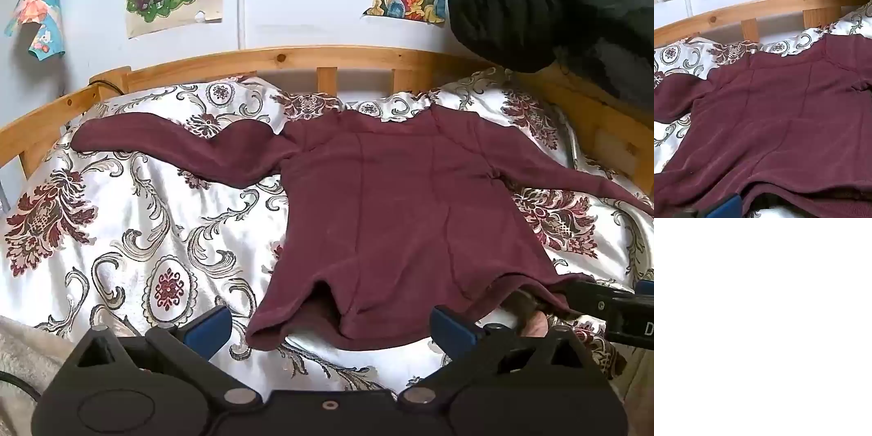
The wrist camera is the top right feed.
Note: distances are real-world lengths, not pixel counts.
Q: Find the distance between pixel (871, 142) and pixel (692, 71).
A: 54.0 cm
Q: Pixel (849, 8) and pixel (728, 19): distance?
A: 37.2 cm
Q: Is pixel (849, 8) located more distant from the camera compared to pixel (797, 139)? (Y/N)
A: Y
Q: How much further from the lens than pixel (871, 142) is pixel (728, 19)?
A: 42.3 cm
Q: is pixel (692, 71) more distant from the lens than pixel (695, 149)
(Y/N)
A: Y
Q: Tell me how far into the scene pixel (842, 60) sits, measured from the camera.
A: 51.0 cm
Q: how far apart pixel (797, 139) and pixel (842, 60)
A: 25.2 cm
